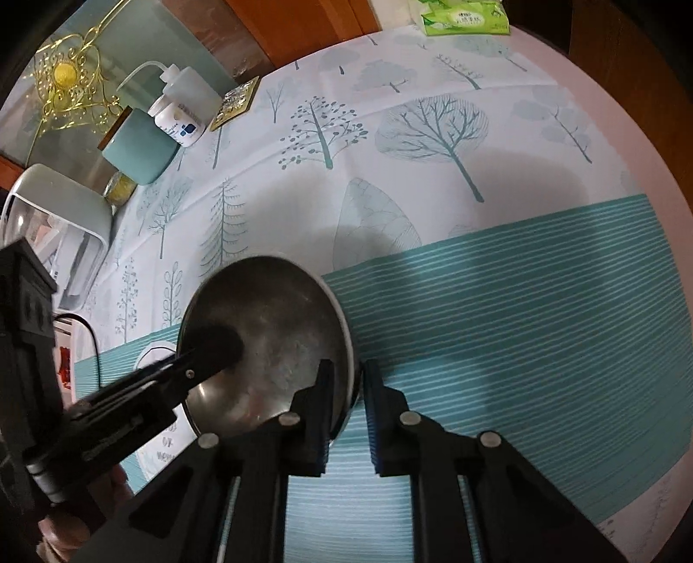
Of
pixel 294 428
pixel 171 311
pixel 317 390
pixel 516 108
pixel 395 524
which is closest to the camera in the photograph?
pixel 294 428

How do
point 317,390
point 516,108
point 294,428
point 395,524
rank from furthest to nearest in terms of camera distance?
point 516,108 > point 395,524 > point 317,390 > point 294,428

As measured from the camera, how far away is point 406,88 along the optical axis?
19.5 centimetres

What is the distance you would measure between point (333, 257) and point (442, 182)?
92 mm

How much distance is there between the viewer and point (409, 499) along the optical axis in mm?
122

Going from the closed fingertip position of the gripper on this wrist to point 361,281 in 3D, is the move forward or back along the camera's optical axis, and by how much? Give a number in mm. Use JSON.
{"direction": "forward", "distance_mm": 36}

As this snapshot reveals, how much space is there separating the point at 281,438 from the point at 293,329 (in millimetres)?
74

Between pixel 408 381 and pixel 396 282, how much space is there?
2.31 inches

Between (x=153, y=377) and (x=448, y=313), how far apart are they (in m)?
0.158

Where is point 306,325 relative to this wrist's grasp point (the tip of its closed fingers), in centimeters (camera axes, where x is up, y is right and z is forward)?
(2.3, -2.3, 0.6)

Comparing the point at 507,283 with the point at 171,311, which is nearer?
the point at 507,283

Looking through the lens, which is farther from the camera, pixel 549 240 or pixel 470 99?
pixel 470 99

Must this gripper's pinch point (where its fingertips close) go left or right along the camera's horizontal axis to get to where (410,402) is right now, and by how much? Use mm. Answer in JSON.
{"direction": "right", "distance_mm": 34}

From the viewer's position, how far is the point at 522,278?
13.1cm

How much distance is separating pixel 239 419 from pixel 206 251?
0.162 meters

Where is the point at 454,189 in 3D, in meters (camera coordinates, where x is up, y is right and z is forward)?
(0.073, 0.072, 0.158)

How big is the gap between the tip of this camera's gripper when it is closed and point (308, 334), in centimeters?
2.8

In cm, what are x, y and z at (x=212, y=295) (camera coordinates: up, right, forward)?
(0.2, -7.6, 13.6)

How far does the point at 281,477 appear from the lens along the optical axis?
0.056 m

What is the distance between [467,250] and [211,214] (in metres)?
0.239

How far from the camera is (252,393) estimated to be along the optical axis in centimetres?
14.2

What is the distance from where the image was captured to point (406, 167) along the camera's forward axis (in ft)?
0.570

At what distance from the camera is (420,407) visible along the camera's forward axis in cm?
13.6

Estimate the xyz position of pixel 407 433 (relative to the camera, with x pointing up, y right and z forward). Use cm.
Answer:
(-4.1, 1.8, 7.1)

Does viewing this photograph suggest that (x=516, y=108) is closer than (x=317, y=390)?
No

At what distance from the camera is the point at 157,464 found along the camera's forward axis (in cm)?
19.7

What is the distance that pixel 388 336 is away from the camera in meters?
0.152
